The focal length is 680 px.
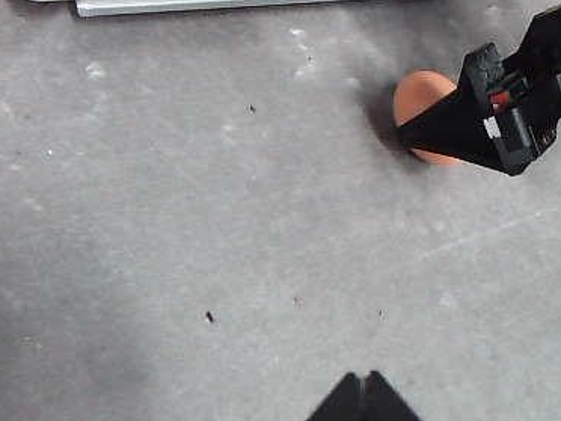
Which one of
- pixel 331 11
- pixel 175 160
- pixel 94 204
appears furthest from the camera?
pixel 331 11

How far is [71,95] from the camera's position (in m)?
0.349

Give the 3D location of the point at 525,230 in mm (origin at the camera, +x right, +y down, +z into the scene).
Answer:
(152, 12, 411)

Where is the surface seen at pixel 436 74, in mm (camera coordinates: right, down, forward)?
(96, -84, 418)

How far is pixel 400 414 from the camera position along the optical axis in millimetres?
98

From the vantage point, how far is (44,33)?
36.0 centimetres

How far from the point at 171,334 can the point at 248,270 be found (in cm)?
4.9

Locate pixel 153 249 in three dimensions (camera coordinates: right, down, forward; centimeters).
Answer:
(-5.8, 1.8, 32.5)

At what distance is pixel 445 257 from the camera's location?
1.248 feet

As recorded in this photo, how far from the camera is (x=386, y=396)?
0.344 ft

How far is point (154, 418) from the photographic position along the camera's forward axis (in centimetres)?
29.0

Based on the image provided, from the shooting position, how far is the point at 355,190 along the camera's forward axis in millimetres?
380

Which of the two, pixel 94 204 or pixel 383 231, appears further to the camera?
pixel 383 231

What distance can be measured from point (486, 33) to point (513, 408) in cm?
27.3

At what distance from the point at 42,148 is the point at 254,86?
118 millimetres

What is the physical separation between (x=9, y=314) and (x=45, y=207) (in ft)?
0.167

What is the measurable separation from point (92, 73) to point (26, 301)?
4.85 inches

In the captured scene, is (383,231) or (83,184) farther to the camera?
(383,231)

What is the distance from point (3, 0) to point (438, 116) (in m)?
0.226

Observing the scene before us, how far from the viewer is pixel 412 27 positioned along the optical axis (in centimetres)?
46.1

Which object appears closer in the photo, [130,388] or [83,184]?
[130,388]

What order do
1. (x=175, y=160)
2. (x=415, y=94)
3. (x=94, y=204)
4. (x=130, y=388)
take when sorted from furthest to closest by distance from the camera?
(x=415, y=94) → (x=175, y=160) → (x=94, y=204) → (x=130, y=388)

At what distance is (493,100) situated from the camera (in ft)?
1.094
